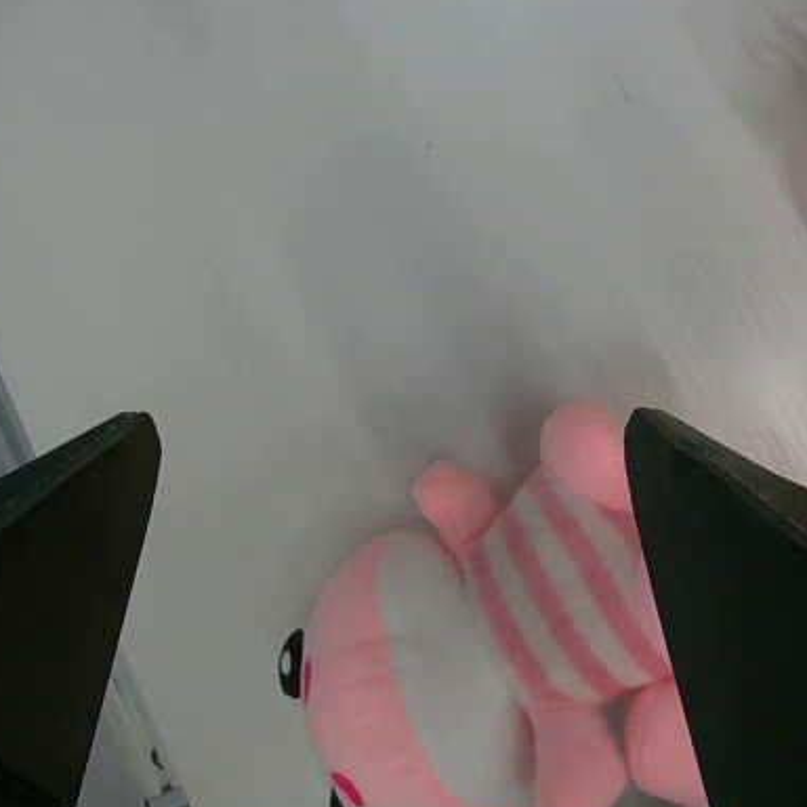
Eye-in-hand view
Question: Is the doll at (x=488, y=705) leftward or rightward of the gripper?
Answer: right

